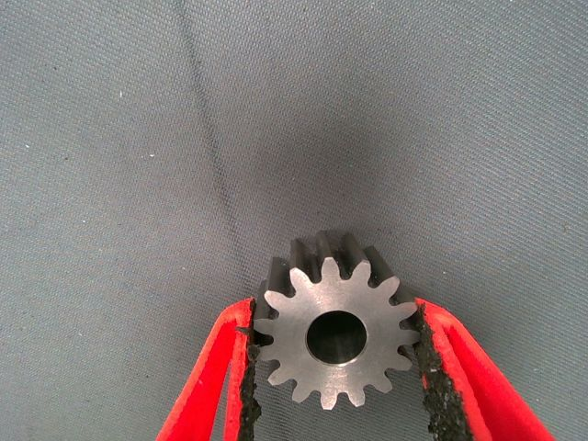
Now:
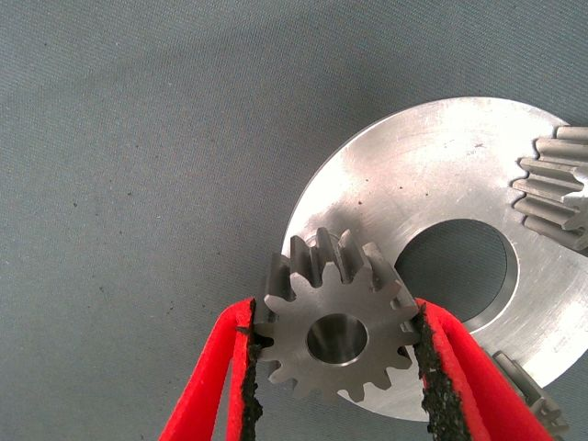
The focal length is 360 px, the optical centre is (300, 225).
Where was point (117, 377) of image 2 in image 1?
[567, 111]
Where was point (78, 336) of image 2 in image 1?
[538, 27]
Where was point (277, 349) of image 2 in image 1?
moved
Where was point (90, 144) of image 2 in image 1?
out of view
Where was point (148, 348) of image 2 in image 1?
out of view
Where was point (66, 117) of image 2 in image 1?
out of view
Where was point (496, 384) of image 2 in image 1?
on the gripper
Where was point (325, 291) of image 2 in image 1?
moved
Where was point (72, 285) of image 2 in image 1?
out of view
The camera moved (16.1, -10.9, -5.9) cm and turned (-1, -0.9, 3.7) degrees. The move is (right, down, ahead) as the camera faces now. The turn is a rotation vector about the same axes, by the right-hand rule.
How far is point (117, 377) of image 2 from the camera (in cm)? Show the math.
Same point in image 1: (567, 111)
Lens distortion: small
With the camera's turn undone = (567, 111) rotated by (1, 0.9, -3.7) degrees = (569, 85)
Parallax in x = 569 - 117 = 452 px
Pixels from centre = 569 - 300 = 269 px
Depth = (focal length * move right - pixels from centre * move ahead) / parallax = (360 * 16.1 - 269 * (-5.9)) / 452 = (5796 - (-1587.1)) / 452 = 7383.1 / 452 = 16.3 cm
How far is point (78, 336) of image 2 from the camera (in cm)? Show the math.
Same point in image 1: (538, 27)
Lens distortion: small
With the camera's turn undone = (538, 27) rotated by (1, 0.9, -3.7) degrees = (535, 1)
Parallax in x = 535 - 78 = 457 px
Pixels from centre = 535 - 300 = 235 px
Depth = (focal length * move right - pixels from centre * move ahead) / parallax = (360 * 16.1 - 235 * (-5.9)) / 457 = (5796 - (-1386.5)) / 457 = 7182.5 / 457 = 15.7 cm
